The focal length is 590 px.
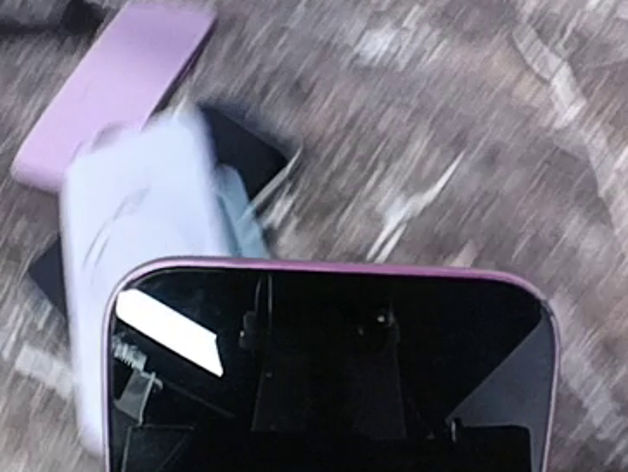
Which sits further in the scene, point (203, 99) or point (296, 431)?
point (203, 99)

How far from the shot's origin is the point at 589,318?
0.848ft

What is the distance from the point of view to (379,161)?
0.30m

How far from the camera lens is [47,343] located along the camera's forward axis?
0.27 metres

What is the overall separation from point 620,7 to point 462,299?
36.8 centimetres

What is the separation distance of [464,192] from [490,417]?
212 mm

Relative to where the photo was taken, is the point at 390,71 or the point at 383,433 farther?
the point at 390,71

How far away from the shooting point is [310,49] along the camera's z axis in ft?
1.13

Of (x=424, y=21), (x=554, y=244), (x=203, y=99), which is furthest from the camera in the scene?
(x=424, y=21)

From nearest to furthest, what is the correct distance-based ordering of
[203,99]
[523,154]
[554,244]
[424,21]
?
[554,244], [523,154], [203,99], [424,21]

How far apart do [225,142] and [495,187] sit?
14.0 cm

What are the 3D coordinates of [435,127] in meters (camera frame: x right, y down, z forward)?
(0.065, -0.059, 0.313)

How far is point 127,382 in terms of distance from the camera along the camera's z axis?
9.7 centimetres

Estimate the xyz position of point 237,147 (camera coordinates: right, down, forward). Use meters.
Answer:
(-0.039, -0.045, 0.300)

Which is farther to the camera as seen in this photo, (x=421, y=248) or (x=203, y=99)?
(x=203, y=99)

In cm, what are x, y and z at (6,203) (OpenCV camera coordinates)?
(-17.4, -2.0, 30.5)

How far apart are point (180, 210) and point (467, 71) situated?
0.19 m

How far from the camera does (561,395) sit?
24.3cm

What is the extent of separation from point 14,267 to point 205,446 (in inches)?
9.35

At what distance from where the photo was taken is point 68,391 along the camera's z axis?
0.831 feet

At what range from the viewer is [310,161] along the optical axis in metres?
0.31

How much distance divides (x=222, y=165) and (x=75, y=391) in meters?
0.13

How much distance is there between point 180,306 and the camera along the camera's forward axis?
99mm
